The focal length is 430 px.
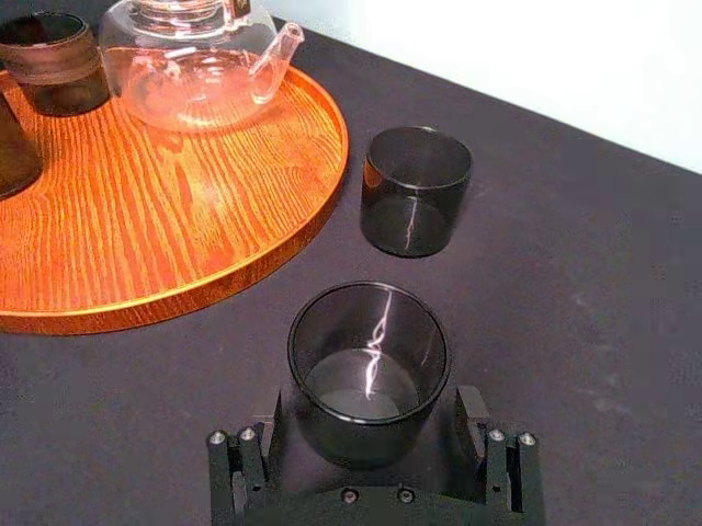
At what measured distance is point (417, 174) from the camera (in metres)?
0.30

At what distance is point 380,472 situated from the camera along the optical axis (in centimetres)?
19.5

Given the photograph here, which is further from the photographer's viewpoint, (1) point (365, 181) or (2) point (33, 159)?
(2) point (33, 159)

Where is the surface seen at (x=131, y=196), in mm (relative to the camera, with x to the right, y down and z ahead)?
(-158, -52, 305)

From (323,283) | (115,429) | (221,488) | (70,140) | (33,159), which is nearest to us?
(221,488)

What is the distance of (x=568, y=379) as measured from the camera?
23.0 cm

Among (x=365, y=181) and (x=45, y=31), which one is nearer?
(x=365, y=181)

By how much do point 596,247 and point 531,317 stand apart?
87mm

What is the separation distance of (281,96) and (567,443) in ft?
1.18

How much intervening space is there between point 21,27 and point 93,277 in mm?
265

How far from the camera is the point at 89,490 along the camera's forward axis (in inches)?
7.28

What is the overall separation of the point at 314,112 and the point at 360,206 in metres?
0.13

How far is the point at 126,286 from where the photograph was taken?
0.25 m

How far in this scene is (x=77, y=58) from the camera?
34.2 centimetres

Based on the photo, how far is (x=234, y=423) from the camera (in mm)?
207

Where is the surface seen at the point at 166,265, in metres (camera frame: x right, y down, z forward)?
(-0.116, -0.002, 0.266)

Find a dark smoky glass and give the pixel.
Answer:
(368,368)

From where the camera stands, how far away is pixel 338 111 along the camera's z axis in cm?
36.7
